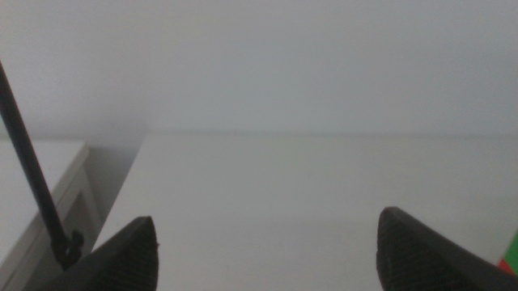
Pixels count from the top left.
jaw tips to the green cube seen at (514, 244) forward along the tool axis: 22 centimeters
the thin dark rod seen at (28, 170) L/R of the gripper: Left
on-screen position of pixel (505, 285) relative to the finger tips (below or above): Below
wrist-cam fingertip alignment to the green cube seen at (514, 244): 26 centimeters right; 16 centimeters down
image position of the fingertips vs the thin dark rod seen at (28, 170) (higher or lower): Lower
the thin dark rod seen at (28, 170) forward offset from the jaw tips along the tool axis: 29 centimeters
